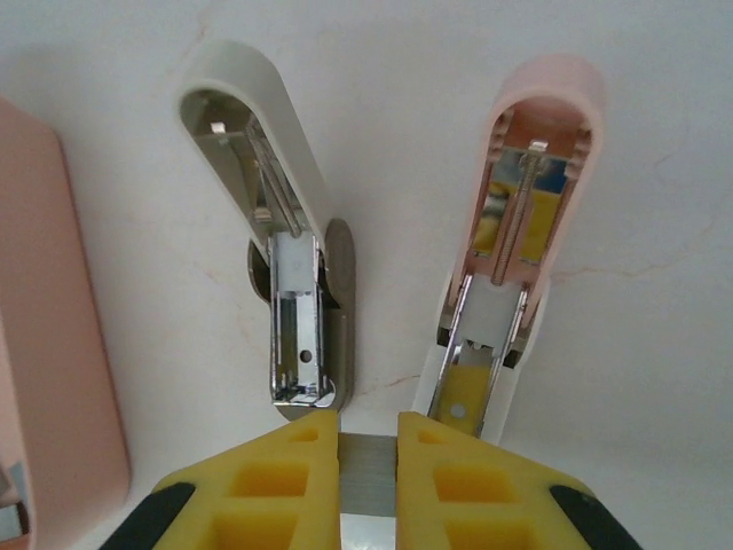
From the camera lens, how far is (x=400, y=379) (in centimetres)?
14.6

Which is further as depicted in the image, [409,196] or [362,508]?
[409,196]

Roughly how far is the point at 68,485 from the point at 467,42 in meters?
0.19

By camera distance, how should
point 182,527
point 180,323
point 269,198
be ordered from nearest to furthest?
1. point 182,527
2. point 269,198
3. point 180,323

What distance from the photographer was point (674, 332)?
12.8 cm

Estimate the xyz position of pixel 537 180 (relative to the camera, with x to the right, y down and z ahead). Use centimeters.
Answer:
(3.6, -2.0, 9.3)

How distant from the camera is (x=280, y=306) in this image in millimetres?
138

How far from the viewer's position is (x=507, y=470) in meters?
0.07

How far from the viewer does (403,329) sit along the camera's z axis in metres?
0.15

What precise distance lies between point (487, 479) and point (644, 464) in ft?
0.28

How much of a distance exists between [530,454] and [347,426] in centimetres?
5.8

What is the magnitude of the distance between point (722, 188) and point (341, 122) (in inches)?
4.71

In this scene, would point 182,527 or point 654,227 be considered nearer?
point 182,527

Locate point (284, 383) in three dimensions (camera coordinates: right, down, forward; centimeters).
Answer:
(-2.5, 3.4, 14.2)

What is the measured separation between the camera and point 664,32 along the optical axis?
0.14 m

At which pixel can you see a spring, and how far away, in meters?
(521, 206), 0.100 meters

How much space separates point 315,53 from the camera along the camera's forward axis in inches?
6.53

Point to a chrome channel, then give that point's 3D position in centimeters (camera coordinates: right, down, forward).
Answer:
(296,332), at (-2.1, 1.8, 13.9)

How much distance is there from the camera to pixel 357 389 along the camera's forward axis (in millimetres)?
150
